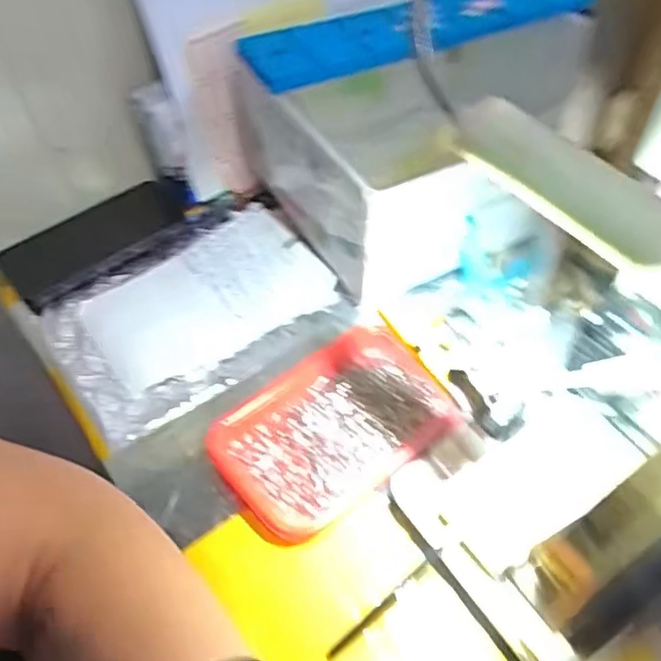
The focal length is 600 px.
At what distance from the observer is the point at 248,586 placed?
0.35 meters

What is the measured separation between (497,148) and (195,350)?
323 mm

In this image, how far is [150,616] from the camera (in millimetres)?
248

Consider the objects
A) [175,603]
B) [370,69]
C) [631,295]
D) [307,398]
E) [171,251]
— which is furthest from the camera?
[171,251]

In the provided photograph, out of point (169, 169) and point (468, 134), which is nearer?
point (468, 134)

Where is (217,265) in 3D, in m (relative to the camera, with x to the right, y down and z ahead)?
(-0.098, -0.055, 0.539)

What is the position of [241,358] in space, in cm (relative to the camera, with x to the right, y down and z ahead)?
(-7.0, 2.3, 47.8)

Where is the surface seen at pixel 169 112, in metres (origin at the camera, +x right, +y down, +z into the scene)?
(-0.137, -0.183, 0.542)

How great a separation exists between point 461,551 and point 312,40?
0.42 metres

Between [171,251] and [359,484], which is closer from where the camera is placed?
[359,484]

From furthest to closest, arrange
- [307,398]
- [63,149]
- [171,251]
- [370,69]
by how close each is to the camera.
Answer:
1. [63,149]
2. [171,251]
3. [370,69]
4. [307,398]

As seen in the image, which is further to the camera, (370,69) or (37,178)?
(37,178)

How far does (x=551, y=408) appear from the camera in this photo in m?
0.47

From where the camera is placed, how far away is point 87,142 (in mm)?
757

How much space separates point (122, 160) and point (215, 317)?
37.9cm

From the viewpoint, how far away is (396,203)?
16.79 inches

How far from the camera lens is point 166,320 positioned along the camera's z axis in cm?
51.1

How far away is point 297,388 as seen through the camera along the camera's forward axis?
0.43m

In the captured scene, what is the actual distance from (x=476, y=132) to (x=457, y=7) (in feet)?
1.27

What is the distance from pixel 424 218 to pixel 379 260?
0.04 meters

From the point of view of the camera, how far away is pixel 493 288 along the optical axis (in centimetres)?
51.2

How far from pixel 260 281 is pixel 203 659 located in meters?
0.34

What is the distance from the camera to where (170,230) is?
1.886 ft
